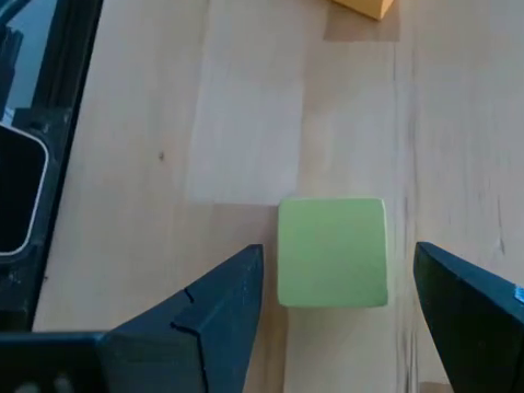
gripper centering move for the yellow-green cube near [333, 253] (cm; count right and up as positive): -0.4, +0.6
